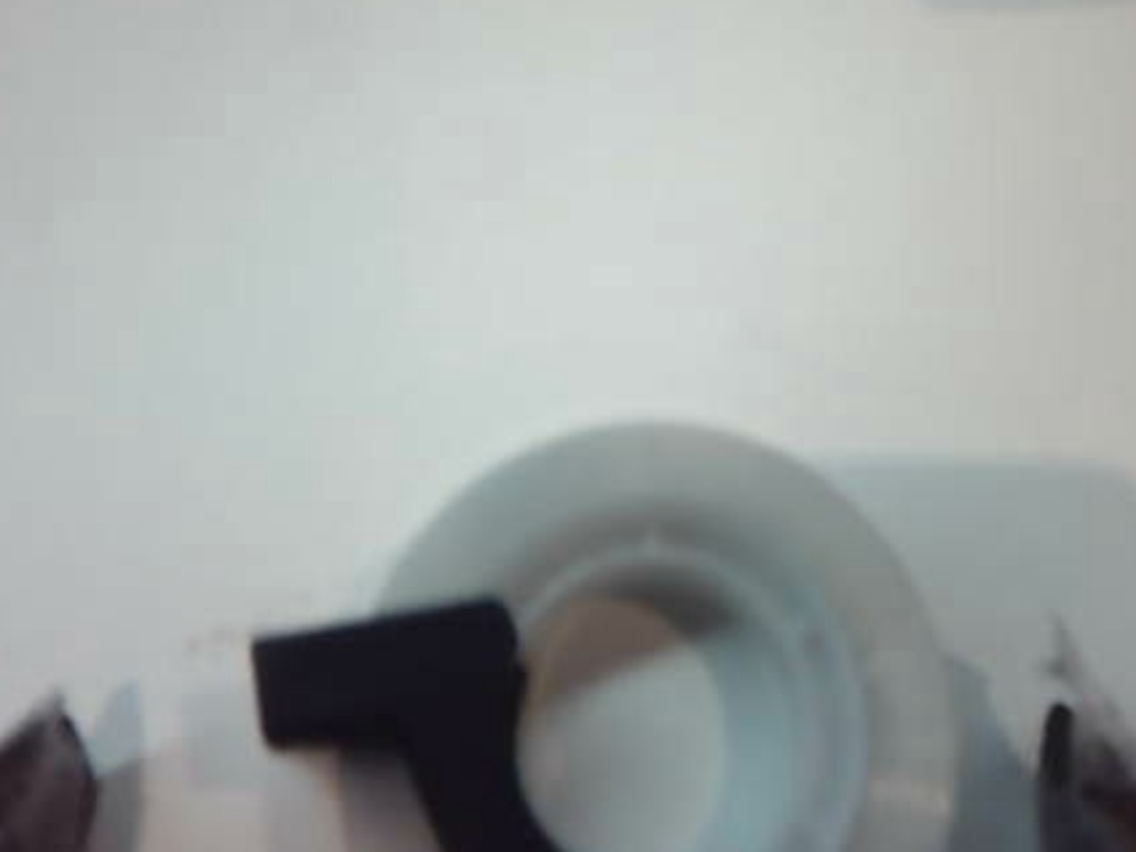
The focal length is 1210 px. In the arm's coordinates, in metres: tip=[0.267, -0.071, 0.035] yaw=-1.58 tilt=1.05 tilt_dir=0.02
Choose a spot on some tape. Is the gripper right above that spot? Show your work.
Tape: at (869, 655)
Spot straight below the gripper: (574, 782)
Gap right in the image ≈ 0.026 m
Gap up in the image ≈ 0.009 m
Image right, in the arm's axes = (cos(yaw), sin(yaw)) = (cos(-1.58), sin(-1.58)) = (-0.009, -1.000)
Image up, in the arm's axes = (-sin(yaw), cos(yaw)) = (1.000, -0.009)
Move = gap right × image right + gap up × image up = 0.026 × (-0.009, -1.000) + 0.009 × (1.000, -0.009) = (0.009, -0.026) m
Target = tip + move = (0.267, -0.071) + (0.009, -0.026) = (0.276, -0.097) m
Distance to move = √(0.009² + (-0.026)²) = 0.028 m
Lined up (within 0.02 m)? 0.028 ≥ 0.02, so no
